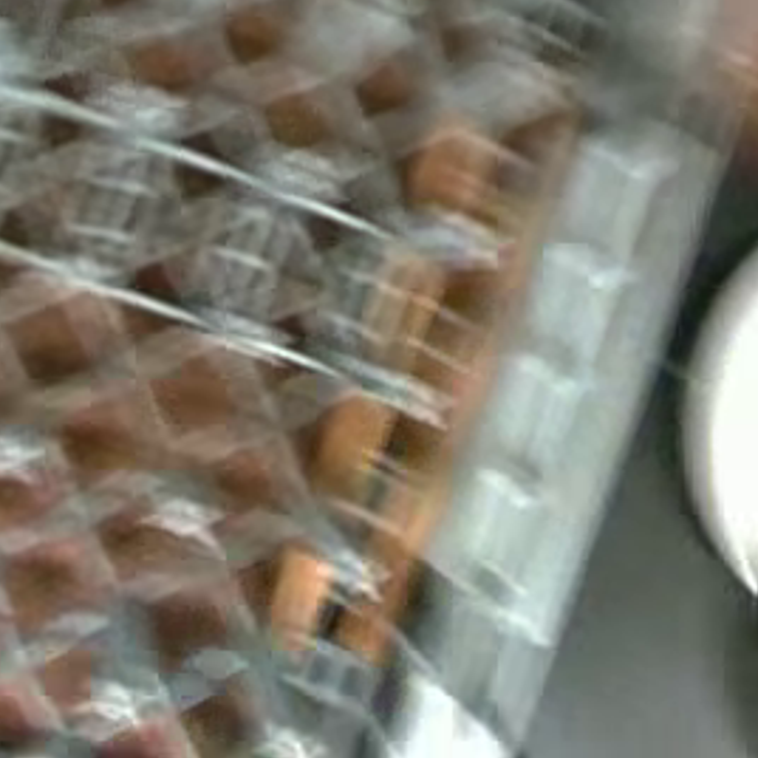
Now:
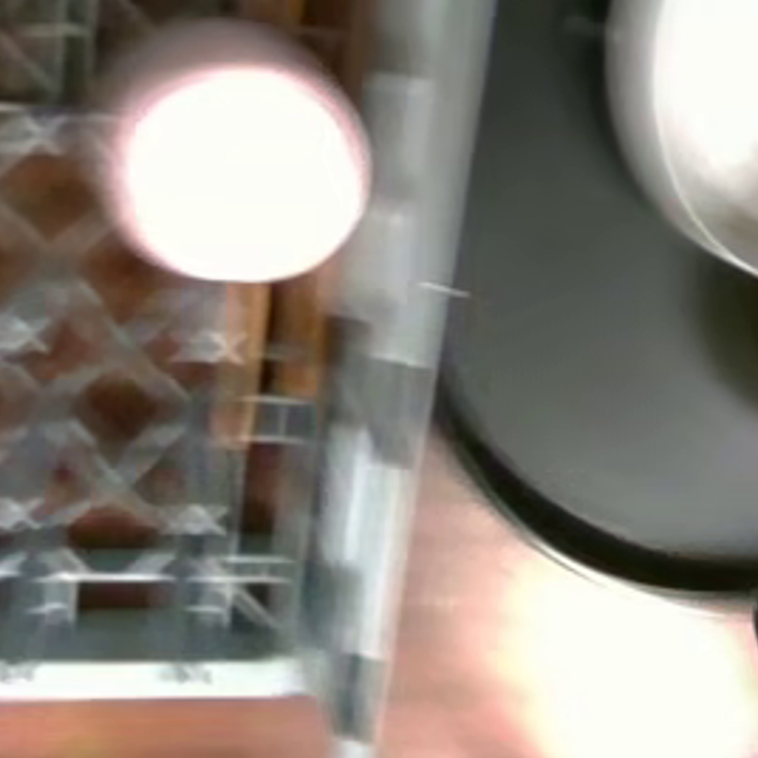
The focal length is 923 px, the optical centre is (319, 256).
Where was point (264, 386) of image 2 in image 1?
[328, 633]
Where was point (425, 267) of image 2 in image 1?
[568, 544]
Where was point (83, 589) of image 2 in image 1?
out of view
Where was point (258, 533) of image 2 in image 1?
out of view
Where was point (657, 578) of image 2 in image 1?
out of view
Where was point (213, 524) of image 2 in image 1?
out of view
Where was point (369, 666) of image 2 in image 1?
out of view
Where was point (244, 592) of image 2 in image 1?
out of view
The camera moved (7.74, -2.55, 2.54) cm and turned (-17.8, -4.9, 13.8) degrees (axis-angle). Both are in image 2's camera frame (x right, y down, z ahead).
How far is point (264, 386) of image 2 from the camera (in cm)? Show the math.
Same point in image 1: (328, 633)
Lens distortion: small
Corrected for the turn = (328, 633) rotated by (17.8, 4.9, -13.8) degrees = (455, 310)
Parallax in x = 455 − 264 = 191 px
Pixels from centre = 455 − 319 = 136 px
Depth = (focal length × move right − pixels from centre × move ahead) / parallax = (923 × 7.74 − 136 × 2.54) / 191 = (7144.02 − 345.44) / 191 = 6798.58 / 191 = 35.6 cm
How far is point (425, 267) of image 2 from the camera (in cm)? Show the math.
Same point in image 1: (568, 544)
Lens distortion: small
Corrected for the turn = (568, 544) rotated by (17.8, 4.9, -13.8) degrees = (671, 179)
Parallax in x = 671 − 425 = 246 px
Pixels from centre = 671 − 319 = 352 px
Depth = (focal length × move right − pixels from centre × move ahead) / parallax = (923 × 7.74 − 352 × 2.54) / 246 = (7144.02 − 894.08) / 246 = 6249.94 / 246 = 25.4 cm
